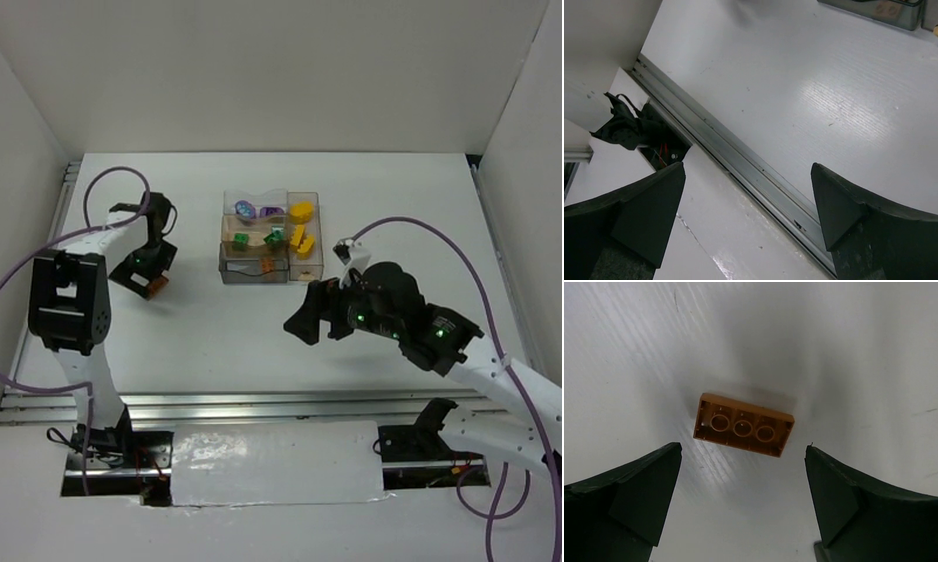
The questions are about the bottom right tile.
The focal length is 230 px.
<question>if the hand moves 8 mm straight ahead, does it still fall short of the orange brick at <742, 425>
Options: Yes | No</question>
<answer>Yes</answer>
